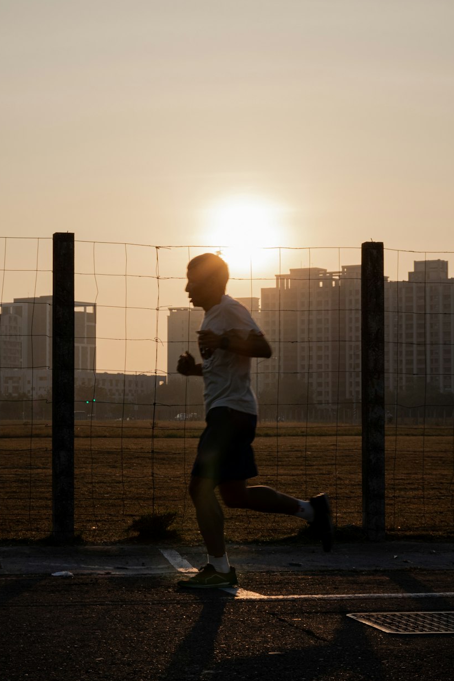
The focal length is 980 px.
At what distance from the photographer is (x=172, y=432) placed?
2561 inches

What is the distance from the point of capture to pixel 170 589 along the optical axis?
18.6 feet

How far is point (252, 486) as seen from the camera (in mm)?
5802

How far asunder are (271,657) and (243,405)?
1838mm

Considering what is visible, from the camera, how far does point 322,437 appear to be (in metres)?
55.4

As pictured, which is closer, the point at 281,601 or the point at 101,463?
the point at 281,601

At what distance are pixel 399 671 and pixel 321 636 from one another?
66 centimetres

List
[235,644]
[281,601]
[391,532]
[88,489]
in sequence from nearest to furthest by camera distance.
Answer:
[235,644]
[281,601]
[391,532]
[88,489]

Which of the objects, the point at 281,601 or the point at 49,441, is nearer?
the point at 281,601

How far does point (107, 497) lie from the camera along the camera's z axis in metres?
14.1

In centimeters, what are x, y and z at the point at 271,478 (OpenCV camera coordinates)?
(91, 280, 1979)

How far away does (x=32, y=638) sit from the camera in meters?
4.37

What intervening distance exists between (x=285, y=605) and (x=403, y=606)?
640 millimetres

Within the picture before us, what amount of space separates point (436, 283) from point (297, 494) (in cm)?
662

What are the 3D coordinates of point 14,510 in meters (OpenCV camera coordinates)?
(-2.56, 2.05, 11.77)

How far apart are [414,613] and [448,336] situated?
31979 millimetres

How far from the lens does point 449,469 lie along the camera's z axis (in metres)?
23.5

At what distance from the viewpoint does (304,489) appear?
1641 centimetres

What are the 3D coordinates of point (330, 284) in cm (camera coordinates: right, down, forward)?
(142, -76, 1347)

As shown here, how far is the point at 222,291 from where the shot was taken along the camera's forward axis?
5858 millimetres

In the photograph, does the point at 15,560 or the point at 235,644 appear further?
the point at 15,560

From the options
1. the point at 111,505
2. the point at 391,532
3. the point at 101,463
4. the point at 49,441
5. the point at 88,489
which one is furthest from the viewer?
the point at 49,441

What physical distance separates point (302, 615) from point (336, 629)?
0.34 meters
